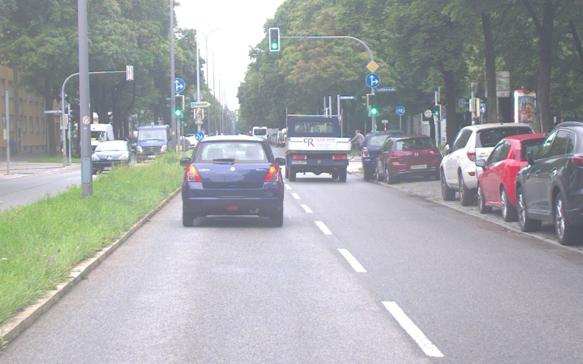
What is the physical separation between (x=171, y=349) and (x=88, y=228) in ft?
24.9

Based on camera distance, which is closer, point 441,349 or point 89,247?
point 441,349

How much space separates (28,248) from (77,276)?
1.82 ft

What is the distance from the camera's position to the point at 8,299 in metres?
10.3

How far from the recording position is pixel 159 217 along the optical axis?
24.2m

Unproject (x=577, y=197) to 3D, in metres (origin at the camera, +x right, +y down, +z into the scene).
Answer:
(3.87, 0.20, 19.17)

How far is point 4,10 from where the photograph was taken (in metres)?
46.4

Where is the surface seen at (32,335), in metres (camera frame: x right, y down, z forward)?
(-1.93, 1.14, 10.48)

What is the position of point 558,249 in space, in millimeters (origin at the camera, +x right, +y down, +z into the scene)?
(3606, 908, 19128)

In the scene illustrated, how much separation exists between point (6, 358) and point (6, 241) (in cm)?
496

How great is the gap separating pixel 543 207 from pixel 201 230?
5.32m

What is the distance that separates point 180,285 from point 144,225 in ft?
23.9

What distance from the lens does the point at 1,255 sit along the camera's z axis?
12902 mm

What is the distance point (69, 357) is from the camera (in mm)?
9658

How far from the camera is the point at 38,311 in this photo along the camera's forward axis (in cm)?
1118

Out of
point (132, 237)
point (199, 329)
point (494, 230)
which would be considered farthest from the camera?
point (494, 230)

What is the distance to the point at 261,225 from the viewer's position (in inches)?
934

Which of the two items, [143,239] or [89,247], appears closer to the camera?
[89,247]

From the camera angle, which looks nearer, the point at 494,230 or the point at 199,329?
the point at 199,329

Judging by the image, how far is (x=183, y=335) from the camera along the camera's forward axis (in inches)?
419

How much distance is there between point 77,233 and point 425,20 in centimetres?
2951

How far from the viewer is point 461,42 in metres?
44.2

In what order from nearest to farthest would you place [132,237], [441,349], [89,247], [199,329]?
1. [441,349]
2. [199,329]
3. [89,247]
4. [132,237]
